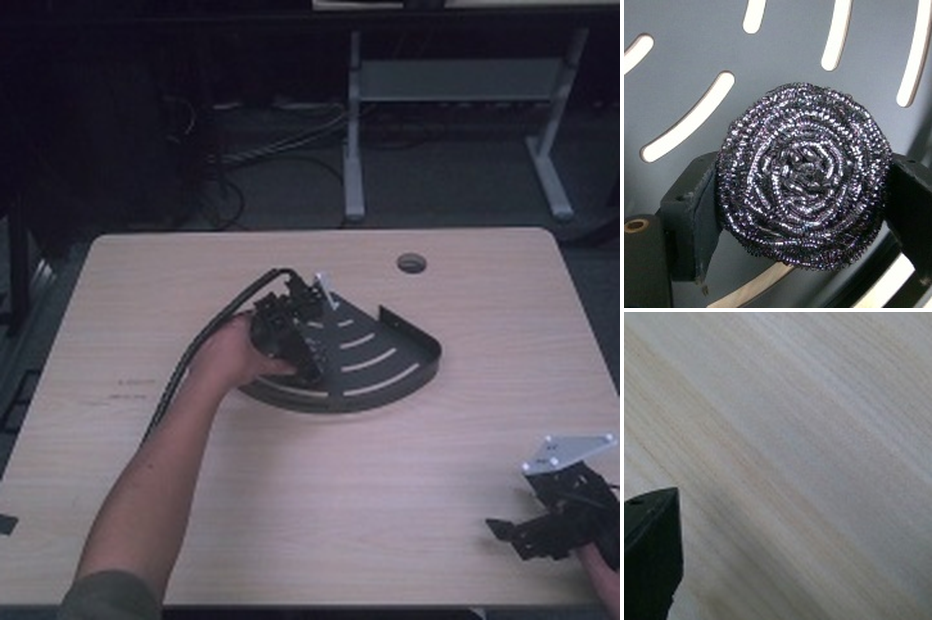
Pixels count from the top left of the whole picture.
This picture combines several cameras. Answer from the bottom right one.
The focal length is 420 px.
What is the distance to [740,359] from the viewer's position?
0.447 ft

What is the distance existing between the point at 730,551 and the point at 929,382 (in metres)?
0.08

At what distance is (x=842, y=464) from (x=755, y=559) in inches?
1.45

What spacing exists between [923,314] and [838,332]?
2.9 centimetres

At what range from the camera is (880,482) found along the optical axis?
0.12 m

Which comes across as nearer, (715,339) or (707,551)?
(707,551)

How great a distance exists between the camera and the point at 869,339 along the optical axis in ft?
0.44

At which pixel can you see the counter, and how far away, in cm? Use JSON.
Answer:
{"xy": [798, 374], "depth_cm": 13.3}

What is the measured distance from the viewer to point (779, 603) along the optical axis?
0.368ft

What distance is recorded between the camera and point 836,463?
0.12 m

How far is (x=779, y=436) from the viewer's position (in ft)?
0.42

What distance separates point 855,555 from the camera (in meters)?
0.12

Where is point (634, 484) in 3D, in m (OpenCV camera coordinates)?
(-0.042, 0.005, 0.126)

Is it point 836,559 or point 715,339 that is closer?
point 836,559

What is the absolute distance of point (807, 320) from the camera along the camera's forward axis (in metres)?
0.14

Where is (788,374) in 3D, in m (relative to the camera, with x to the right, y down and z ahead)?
(0.004, -0.029, 0.133)

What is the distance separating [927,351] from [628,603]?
0.11 m

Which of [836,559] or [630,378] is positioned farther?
[630,378]
